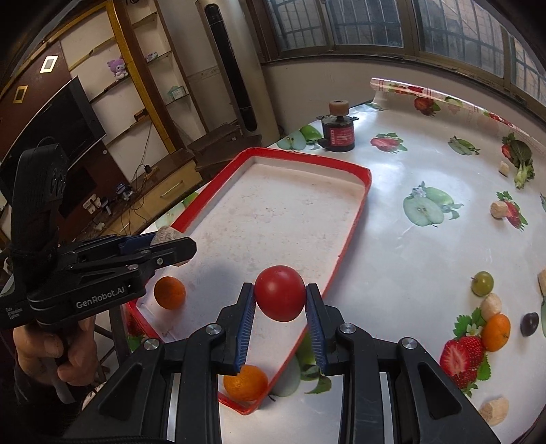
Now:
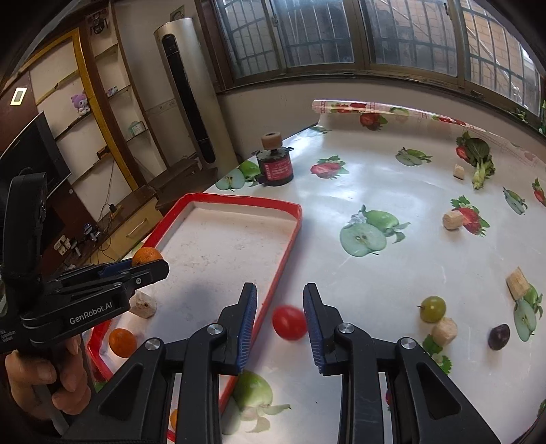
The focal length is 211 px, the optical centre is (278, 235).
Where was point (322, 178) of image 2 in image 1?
[382, 151]
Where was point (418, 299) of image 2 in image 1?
[471, 272]
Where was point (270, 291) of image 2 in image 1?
[345, 245]
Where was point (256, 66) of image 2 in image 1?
[302, 41]
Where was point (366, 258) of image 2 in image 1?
[427, 228]
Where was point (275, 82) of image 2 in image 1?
[323, 57]
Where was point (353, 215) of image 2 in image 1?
[414, 188]
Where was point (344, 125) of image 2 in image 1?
[398, 106]
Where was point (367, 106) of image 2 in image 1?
[424, 91]
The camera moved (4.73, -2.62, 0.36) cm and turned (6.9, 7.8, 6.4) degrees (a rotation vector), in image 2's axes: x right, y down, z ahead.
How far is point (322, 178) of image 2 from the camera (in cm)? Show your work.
In image 1: (382, 151)
Lens distortion: too large to triangulate
Depth by eye ≈ 35.7 cm
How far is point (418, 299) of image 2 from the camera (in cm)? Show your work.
In image 1: (471, 272)
Lens distortion: too large to triangulate
Depth by eye ≈ 17.4 cm
